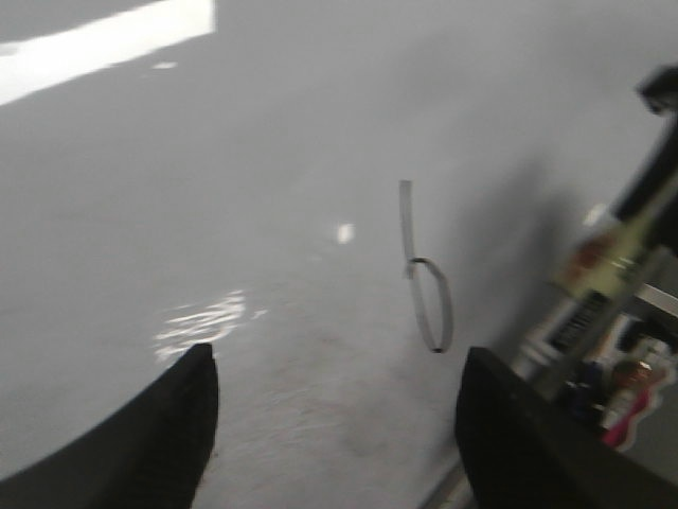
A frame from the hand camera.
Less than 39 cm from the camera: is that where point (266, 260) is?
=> Yes
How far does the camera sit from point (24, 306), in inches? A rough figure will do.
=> 7
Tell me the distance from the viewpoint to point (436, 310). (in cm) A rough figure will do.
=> 27
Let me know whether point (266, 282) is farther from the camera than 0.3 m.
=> No
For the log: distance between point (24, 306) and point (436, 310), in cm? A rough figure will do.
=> 18
